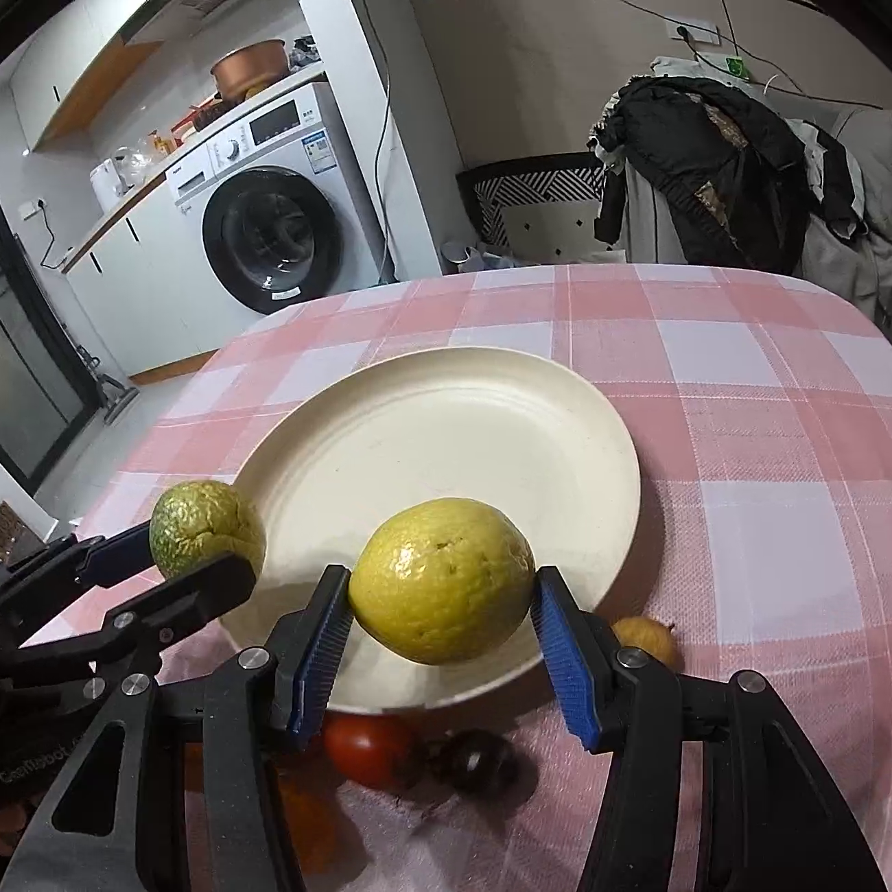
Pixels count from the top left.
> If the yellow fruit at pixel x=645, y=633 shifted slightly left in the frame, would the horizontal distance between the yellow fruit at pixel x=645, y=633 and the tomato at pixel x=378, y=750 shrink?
Yes.
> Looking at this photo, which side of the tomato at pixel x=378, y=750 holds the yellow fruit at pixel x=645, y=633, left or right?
Right.
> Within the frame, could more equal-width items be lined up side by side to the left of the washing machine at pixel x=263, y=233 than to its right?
No.
